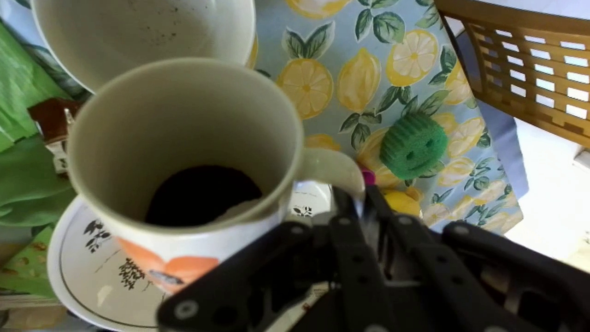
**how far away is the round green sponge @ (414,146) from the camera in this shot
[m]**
0.462

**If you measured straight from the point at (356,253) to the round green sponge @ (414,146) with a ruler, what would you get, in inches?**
15.5

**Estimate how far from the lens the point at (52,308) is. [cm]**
41.1

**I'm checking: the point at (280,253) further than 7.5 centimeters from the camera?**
yes

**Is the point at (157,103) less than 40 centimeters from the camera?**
yes

